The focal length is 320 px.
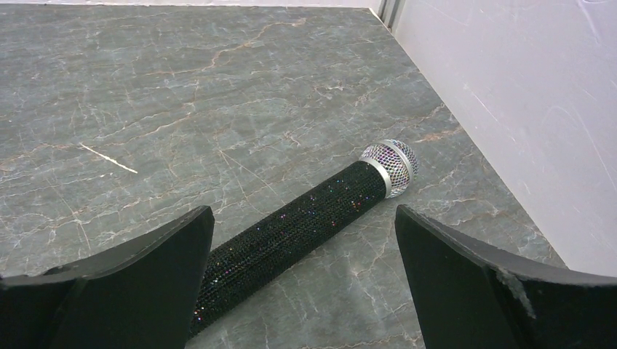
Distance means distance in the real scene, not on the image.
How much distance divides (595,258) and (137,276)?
34.2 cm

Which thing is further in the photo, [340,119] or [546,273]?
[340,119]

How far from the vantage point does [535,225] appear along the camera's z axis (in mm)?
284

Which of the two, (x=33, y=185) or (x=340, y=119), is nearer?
(x=33, y=185)

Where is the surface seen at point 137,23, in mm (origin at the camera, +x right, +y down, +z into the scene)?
(-236, -212, 433)

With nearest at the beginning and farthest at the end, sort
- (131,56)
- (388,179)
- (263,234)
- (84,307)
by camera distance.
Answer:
(84,307)
(263,234)
(388,179)
(131,56)

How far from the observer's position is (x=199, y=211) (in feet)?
0.434

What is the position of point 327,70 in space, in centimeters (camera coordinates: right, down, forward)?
(2.6, -13.6, 40.7)

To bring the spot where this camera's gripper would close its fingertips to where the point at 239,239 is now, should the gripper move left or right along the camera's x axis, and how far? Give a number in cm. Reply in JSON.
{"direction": "left", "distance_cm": 4.4}

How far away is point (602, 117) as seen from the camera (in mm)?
249

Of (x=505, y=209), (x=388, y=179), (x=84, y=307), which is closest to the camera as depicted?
(x=84, y=307)

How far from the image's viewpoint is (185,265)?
0.114m

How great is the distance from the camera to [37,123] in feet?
0.979

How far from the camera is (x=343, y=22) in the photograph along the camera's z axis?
0.498m

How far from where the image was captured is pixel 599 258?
0.851 feet

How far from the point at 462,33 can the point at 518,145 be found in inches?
6.38

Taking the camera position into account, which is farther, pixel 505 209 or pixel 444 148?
pixel 444 148

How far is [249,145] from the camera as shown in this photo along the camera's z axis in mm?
308

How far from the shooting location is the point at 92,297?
0.066 m

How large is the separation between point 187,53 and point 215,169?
0.202 meters

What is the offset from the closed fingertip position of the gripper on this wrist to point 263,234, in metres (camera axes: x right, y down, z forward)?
(-0.028, 0.022, 0.060)

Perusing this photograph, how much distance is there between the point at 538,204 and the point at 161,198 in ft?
1.154

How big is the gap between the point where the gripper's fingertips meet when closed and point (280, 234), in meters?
0.068

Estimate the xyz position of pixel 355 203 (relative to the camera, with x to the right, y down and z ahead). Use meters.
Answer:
(0.036, 0.021, 0.236)

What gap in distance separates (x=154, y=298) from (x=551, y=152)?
0.344m

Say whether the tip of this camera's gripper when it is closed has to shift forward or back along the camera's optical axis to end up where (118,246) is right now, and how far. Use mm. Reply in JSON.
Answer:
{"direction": "back", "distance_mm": 56}

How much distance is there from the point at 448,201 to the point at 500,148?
0.377 ft
